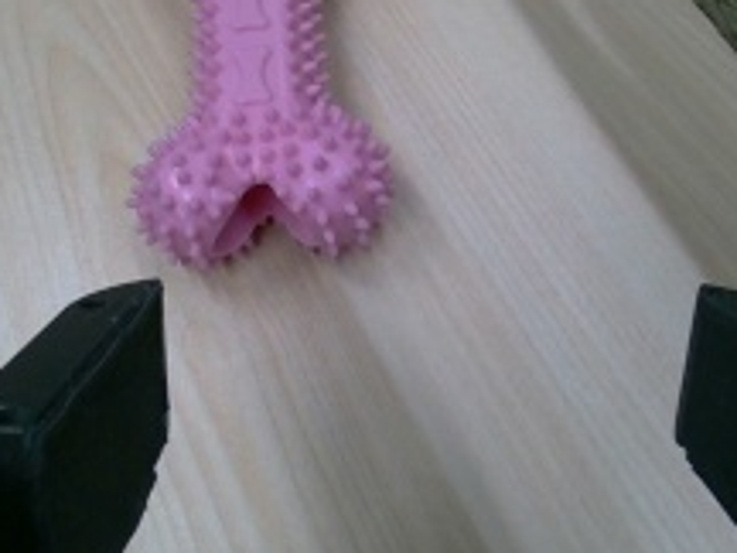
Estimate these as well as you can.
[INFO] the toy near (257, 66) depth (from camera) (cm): 16.6
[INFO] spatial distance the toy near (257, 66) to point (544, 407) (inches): 3.9
